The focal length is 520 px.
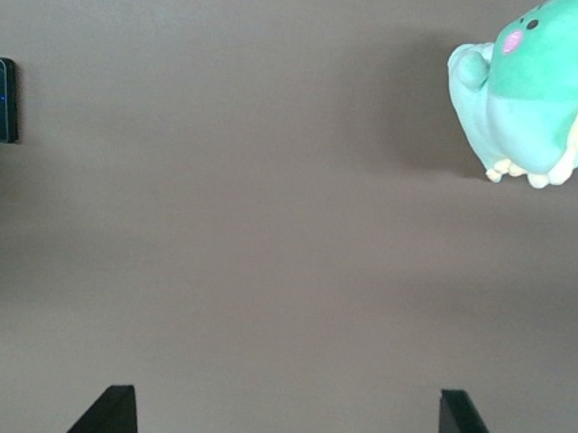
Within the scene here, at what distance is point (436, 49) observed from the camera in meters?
0.49

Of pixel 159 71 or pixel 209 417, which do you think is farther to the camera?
pixel 209 417

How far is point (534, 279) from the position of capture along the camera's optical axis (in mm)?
537

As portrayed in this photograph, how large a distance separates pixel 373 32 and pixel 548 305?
345 mm

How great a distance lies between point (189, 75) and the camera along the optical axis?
20.53 inches

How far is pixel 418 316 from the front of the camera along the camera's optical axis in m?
0.56

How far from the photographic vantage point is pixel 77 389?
637mm

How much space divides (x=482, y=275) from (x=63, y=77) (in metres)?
0.48

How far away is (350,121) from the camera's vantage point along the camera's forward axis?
0.52 m

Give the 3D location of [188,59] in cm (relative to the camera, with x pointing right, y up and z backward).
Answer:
(-9.9, 15.6, -51.7)

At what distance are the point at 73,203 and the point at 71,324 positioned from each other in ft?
0.48

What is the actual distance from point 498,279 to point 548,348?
10.3 cm

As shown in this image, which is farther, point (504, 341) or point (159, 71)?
point (504, 341)

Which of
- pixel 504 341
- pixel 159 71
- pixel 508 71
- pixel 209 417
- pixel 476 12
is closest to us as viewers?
pixel 508 71

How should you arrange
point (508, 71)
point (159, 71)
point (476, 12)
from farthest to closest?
point (159, 71) > point (476, 12) > point (508, 71)

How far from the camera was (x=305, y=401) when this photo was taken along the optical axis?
60.7cm

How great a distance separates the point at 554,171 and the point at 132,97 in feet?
1.32

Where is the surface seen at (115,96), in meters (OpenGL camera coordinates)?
(-0.176, 0.122, -0.536)

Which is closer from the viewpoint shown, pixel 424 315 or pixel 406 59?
pixel 406 59

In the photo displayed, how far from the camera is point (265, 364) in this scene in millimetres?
600

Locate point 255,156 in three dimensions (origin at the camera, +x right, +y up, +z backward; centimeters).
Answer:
(-3.4, 6.2, -53.6)

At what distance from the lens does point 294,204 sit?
0.55 meters

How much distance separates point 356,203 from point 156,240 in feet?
0.72
